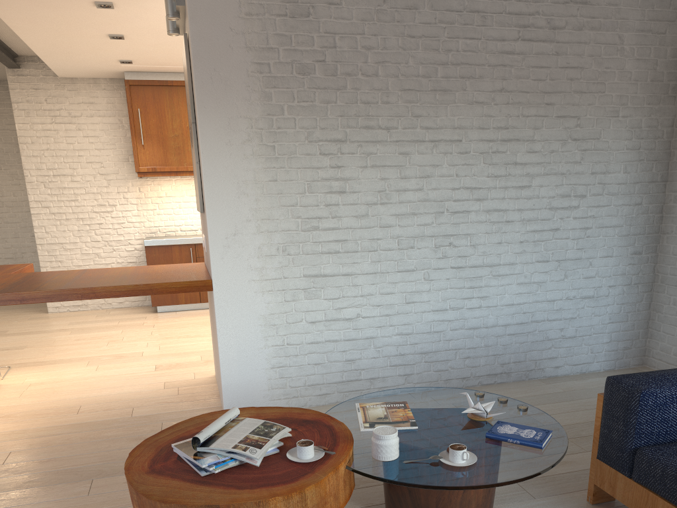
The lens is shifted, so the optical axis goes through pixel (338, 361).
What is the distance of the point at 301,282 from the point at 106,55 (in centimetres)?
400

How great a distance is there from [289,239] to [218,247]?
442 mm

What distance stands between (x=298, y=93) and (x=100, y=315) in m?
4.85

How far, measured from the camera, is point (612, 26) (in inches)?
150

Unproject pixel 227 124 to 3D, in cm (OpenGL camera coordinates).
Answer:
(-65, 138, -335)

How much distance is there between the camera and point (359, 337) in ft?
12.9

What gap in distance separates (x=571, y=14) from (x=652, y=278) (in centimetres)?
197

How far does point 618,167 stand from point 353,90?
201 centimetres

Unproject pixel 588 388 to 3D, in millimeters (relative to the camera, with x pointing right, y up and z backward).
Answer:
(1800, -195, -4158)

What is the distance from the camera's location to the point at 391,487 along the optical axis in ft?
8.24

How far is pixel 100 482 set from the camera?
300 cm

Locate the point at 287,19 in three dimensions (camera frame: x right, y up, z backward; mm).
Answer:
(-292, 1950, -3288)

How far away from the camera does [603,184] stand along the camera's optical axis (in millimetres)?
4097

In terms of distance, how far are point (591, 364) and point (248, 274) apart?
2.74m

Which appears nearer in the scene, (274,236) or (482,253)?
(274,236)

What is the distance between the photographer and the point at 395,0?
134 inches

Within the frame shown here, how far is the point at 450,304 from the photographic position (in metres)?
4.03

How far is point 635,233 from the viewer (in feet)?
14.0

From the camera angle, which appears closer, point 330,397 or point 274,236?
point 274,236

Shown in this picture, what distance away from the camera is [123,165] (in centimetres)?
727

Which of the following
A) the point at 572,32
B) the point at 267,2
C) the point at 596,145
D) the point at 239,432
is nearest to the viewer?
the point at 239,432

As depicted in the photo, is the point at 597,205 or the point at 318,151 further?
the point at 597,205

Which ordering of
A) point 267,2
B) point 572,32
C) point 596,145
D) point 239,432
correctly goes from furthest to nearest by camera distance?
point 596,145, point 572,32, point 267,2, point 239,432
